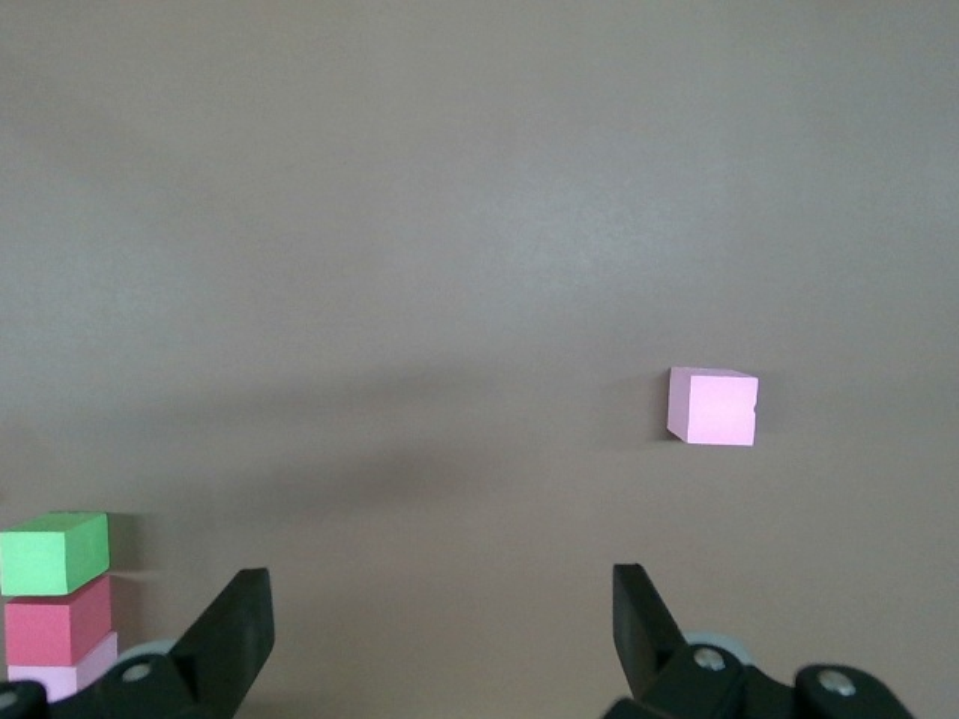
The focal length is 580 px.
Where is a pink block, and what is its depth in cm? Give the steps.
Location: (711, 400)
Opposite edges: (668, 403), (753, 409)
Size in pixels = √((753 - 668)² + (409 - 403)²) = 85 px
Real size ≈ 7.4 cm
Depth = focal length · real size / size in pixels = 580 · 7.4 / 85 = 50.5 cm
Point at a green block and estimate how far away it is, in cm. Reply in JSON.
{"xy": [57, 550], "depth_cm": 51.5}
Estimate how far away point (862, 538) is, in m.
0.58
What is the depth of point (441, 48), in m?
0.53
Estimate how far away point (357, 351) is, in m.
0.56
